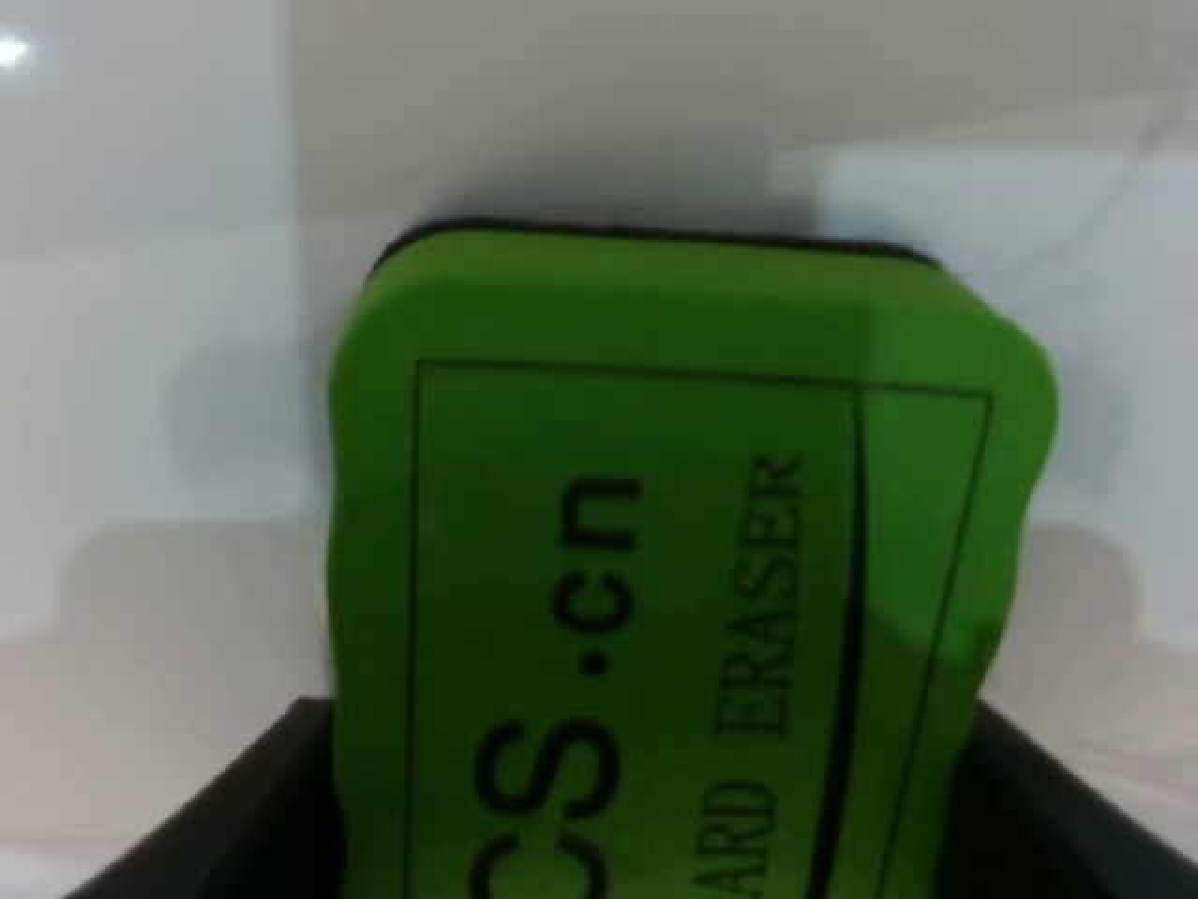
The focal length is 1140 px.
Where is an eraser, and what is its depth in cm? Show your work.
Position in the image: (684, 564)
Edge pixels: (330, 556), (1017, 563)
Span in pixels = √((1017 − 330)² + (563 − 556)²) = 687 px
True span ≈ 5.4 cm
Depth = focal length × true span ÷ span in pixels = 1140 × 5.4 ÷ 687 = 9.0 cm
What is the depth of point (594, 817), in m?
0.097
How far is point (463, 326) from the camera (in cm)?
8.2
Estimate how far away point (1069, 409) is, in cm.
10.9
